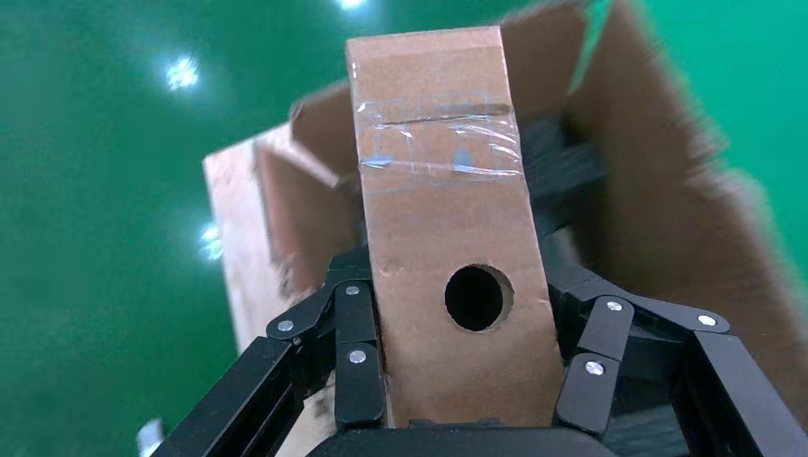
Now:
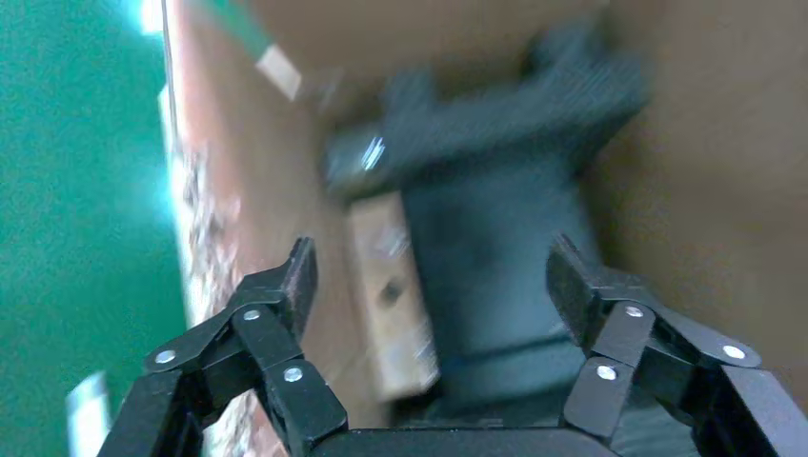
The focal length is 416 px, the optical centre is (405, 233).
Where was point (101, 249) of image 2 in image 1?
[219, 313]
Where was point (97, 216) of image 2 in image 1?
[215, 287]
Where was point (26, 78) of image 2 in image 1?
[160, 186]
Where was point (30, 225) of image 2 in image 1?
[167, 297]
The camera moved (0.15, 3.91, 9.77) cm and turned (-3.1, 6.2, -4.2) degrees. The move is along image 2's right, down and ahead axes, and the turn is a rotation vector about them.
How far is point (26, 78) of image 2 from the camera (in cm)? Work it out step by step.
Match in image 1: (160, 186)
Lens distortion: small
Corrected for the turn = (160, 186) rotated by (3.1, -6.2, 4.2) degrees = (98, 138)
Parallax in x = 98 - 26 = 72 px
Pixels from centre = 98 - 405 = -307 px
Depth = (focal length × move right - pixels from centre × move ahead) / parallax = (416 × 0.15 - (-307) × 9.77) / 72 = (62.4 - (-2999.39)) / 72 = 3061.79 / 72 = 42.5 cm
